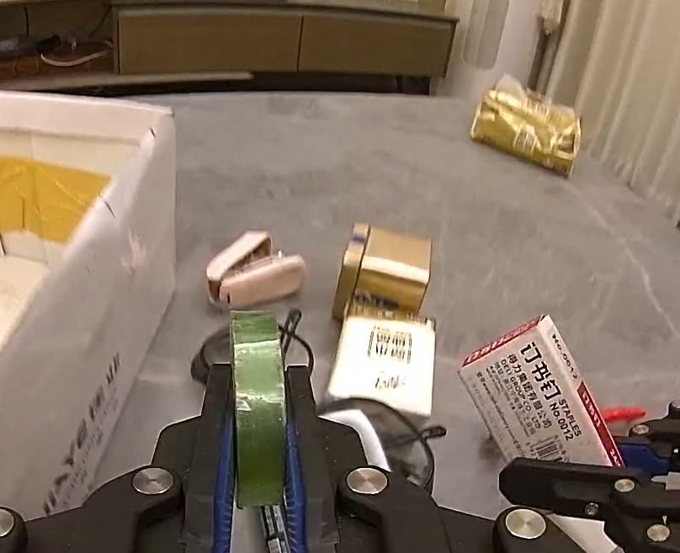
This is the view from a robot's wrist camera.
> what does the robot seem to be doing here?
picking up and sorting small items
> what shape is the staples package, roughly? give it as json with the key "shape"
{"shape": "rectangular box"}
> So how far is the spot at pixel 565,97 from the tabletop located at 551,198, in cm? Don't use digits.
one hundred sixty-one centimetres
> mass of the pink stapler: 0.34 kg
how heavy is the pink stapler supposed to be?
0.34 kg
> Let me check the distance from the white packet located at 383,366 to the green tape roll located at 257,408. Report lengths in cm. Don't use digits.
eighteen centimetres
> What's farther from the viewpoint: the green tape roll located at 257,408 or the tabletop located at 551,198?
the tabletop
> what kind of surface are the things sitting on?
they're on a smooth grey tabletop with faint pale veins.
> Okay, the white packet located at 383,366 versus the spot at pixel 565,97: which one's closer to the camera?
the white packet located at 383,366
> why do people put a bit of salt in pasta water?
it seasons the pasta while it cooks.
